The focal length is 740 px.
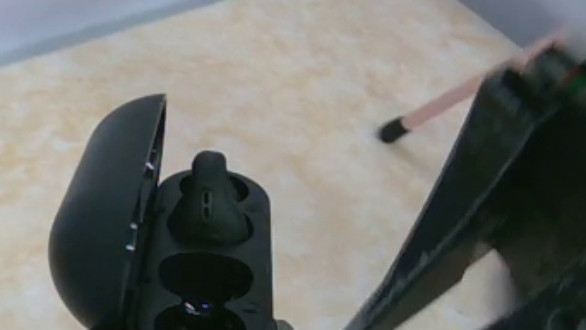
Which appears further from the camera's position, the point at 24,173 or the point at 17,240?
the point at 24,173

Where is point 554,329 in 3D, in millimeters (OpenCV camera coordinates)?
(77, 49, 227)

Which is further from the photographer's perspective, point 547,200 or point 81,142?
point 81,142

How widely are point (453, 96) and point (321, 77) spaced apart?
141 millimetres

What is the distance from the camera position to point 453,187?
24.5 cm

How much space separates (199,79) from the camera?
0.698m

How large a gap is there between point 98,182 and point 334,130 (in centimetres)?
59.0

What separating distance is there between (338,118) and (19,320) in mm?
365

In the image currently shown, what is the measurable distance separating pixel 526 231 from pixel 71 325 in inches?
12.66

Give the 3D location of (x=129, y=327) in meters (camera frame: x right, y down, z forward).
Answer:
(-0.026, 0.025, 0.112)

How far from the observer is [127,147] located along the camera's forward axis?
0.420ft

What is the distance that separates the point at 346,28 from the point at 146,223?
0.725 metres

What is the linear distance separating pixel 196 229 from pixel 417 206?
54.8 cm

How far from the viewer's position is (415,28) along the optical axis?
872 mm

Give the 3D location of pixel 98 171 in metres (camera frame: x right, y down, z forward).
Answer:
(-0.033, 0.001, 0.121)

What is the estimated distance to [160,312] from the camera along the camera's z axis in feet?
0.374

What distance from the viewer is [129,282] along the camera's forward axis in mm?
110

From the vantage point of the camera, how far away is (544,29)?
929mm

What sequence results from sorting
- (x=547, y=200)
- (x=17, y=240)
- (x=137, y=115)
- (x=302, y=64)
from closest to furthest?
(x=137, y=115), (x=547, y=200), (x=17, y=240), (x=302, y=64)

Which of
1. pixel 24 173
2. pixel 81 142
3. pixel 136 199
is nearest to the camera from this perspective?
pixel 136 199

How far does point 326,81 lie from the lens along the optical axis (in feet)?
2.469

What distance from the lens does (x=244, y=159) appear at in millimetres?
640

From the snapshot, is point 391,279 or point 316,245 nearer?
point 391,279
